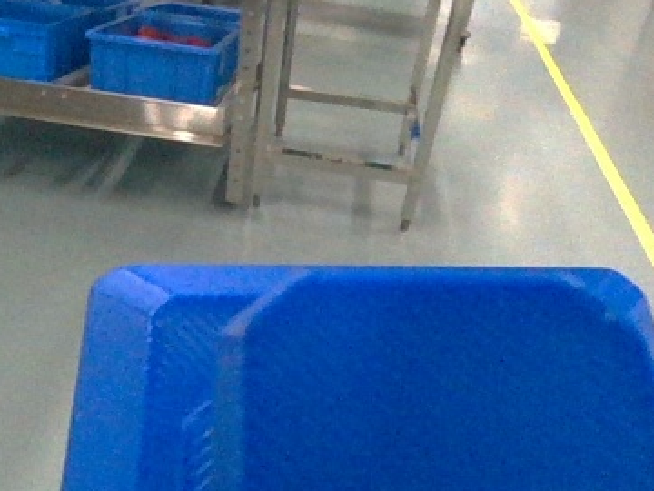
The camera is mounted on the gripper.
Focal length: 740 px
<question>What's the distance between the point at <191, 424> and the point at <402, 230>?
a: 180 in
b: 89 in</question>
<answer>b</answer>
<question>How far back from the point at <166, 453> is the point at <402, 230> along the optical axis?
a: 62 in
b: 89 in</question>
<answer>b</answer>
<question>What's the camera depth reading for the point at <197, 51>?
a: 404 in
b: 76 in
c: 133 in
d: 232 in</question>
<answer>b</answer>
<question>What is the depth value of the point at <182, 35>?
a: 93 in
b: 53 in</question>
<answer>a</answer>
